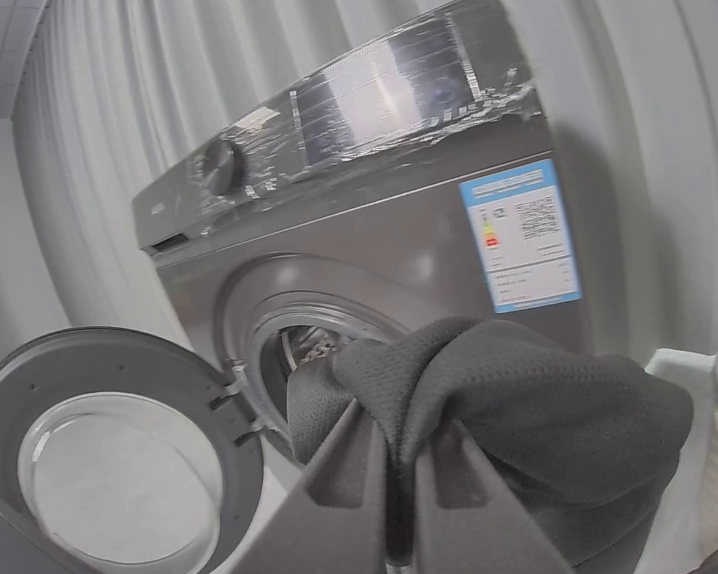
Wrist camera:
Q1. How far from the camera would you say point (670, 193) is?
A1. 533 mm

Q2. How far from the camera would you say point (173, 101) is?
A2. 1019 mm

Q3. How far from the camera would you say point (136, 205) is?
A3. 465 mm

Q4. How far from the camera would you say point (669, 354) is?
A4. 701 mm

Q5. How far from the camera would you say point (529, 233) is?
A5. 210 mm

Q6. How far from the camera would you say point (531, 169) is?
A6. 189 mm

